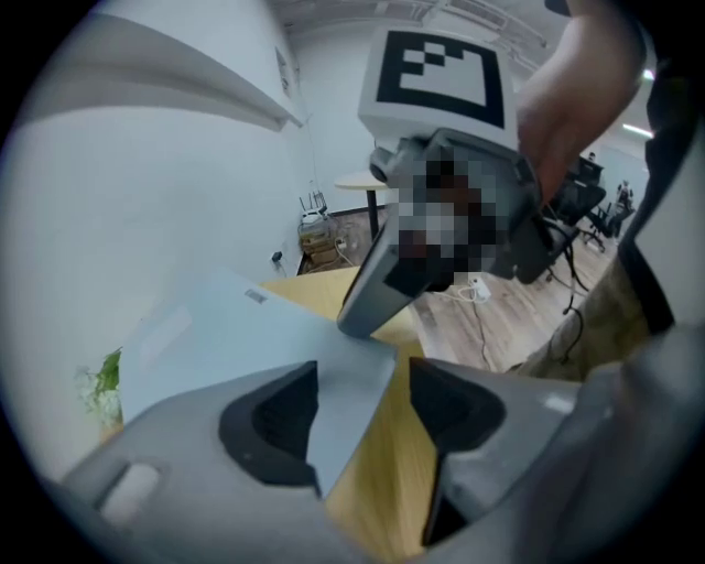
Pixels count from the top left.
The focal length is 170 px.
Hey, which is nearer the camera, the spot at pixel (340,261) or the spot at pixel (355,223)?
Answer: the spot at pixel (340,261)
Hey, which is nearer the camera, the spot at pixel (260,263) or the spot at pixel (327,283)?
Answer: the spot at pixel (327,283)
Hey, which is nearer the camera, the spot at pixel (351,210) or the spot at pixel (328,305)?
Answer: the spot at pixel (328,305)
What's the camera's distance to the spot at pixel (308,176)? Answer in meters.
Answer: 2.04 m
What's the 3D distance the spot at pixel (340,261) to the spot at pixel (328,305)? Answer in meters.
Answer: 1.39 m
